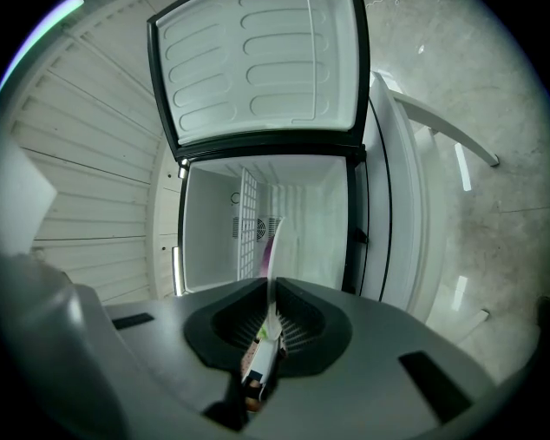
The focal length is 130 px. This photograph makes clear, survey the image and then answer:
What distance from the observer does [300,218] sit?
492mm

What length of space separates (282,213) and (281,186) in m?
0.104

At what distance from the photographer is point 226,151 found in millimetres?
274

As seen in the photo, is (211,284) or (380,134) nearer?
(380,134)

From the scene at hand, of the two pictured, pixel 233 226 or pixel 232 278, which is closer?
pixel 232 278

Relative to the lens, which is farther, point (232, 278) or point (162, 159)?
point (162, 159)

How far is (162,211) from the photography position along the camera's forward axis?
1.679 metres

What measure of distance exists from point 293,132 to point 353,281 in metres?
0.376

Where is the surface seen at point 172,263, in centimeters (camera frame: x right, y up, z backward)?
(-178.9, -76.7, -188.7)

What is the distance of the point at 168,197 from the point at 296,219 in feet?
7.393

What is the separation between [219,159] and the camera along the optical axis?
318mm

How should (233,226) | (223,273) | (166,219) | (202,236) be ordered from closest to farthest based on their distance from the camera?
(202,236)
(223,273)
(233,226)
(166,219)

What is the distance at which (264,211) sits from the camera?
50.9cm

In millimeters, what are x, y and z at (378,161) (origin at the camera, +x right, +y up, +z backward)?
(210, 117, -212)

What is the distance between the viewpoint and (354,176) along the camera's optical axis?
26.9 centimetres

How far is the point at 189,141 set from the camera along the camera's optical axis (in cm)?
25.2

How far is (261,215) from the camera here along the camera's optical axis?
0.508 meters

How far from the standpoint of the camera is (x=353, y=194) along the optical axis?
0.268 meters

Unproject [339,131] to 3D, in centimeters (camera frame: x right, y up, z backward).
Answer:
(12.5, 17.0, -20.9)

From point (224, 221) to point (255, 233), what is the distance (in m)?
0.135

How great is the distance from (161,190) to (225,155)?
193.6cm

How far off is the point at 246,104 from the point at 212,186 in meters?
0.289

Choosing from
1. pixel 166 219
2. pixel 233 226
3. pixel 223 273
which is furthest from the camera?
pixel 166 219
